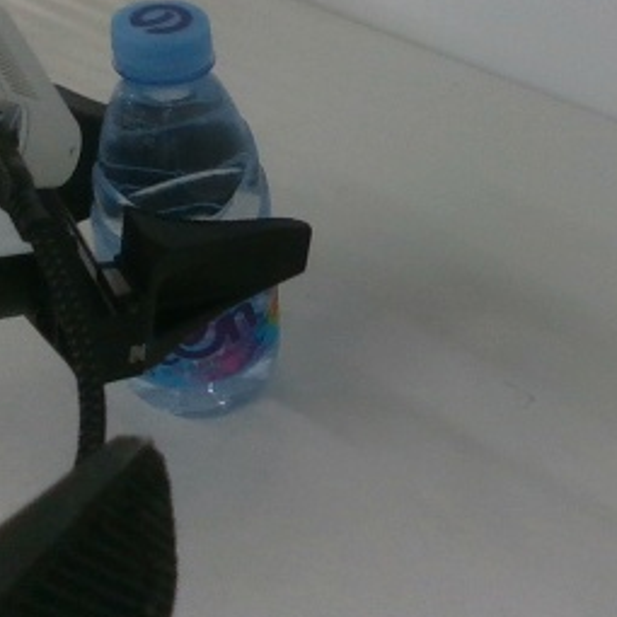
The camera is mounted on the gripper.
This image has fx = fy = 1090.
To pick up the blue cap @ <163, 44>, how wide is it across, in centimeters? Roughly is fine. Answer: Best guess: 3 cm.
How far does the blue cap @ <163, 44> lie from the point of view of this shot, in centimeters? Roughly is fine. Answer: The camera is 34 cm from the blue cap @ <163, 44>.
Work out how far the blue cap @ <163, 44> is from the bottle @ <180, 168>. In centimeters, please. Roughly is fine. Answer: Looks like 4 cm.
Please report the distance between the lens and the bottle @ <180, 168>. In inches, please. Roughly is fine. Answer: Maybe 14 in.
